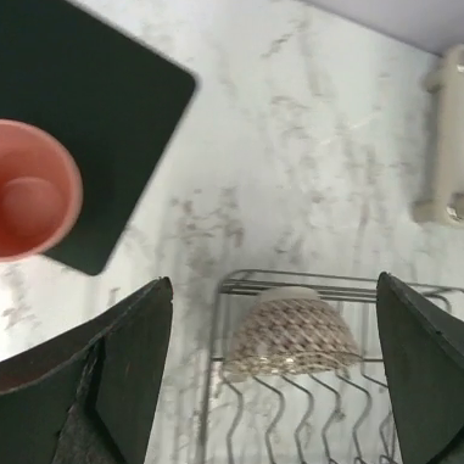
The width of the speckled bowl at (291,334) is 0.090 m.
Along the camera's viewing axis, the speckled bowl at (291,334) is 0.358 m out.
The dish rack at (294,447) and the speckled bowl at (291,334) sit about 0.188 m from each other.
